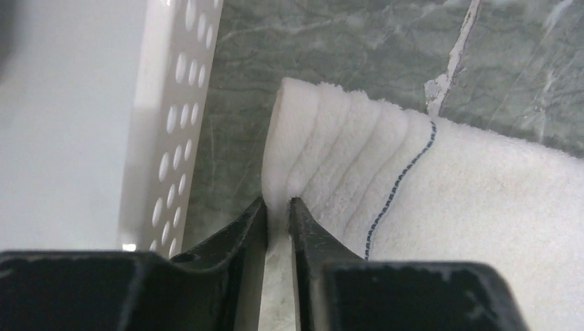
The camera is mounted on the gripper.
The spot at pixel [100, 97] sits 5.3 inches from the camera.
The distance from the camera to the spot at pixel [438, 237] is 6.2 inches.
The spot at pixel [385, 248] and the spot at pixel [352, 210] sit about 1.1 inches from each other.
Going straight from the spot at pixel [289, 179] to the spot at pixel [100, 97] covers 3.7 inches.
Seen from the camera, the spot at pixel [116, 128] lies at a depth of 5.4 inches.
